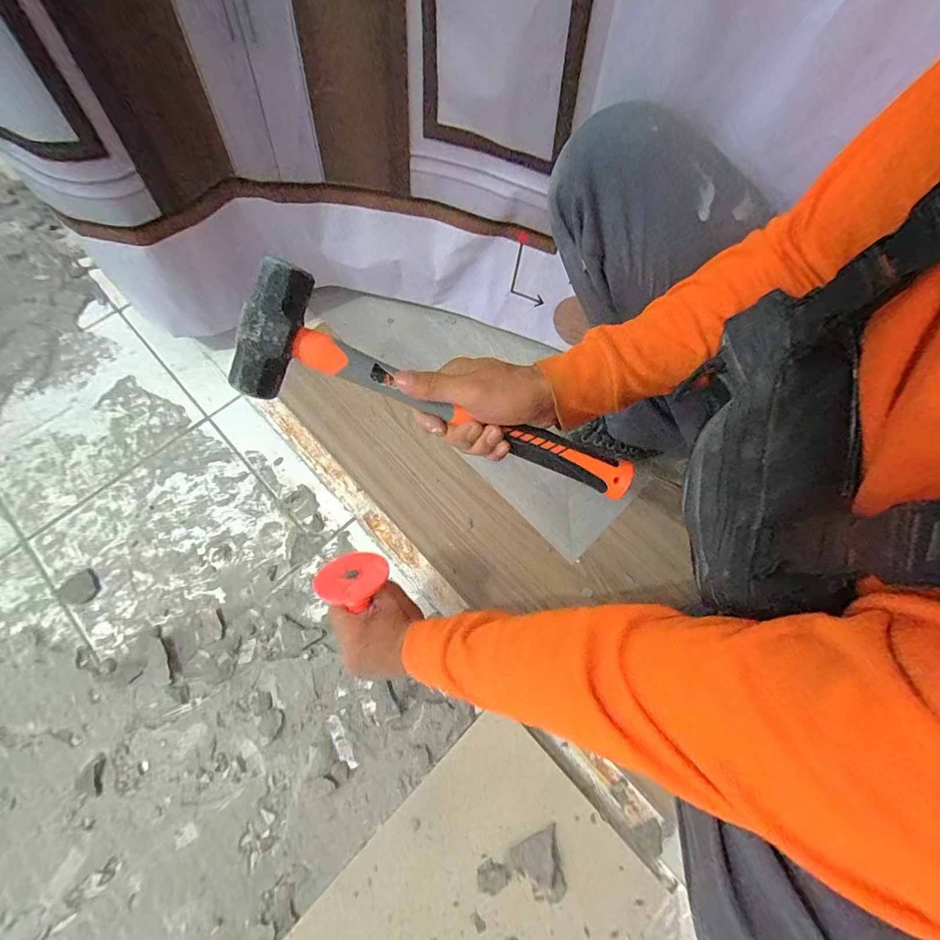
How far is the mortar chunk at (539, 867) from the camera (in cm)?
47.7
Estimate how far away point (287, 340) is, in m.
0.351
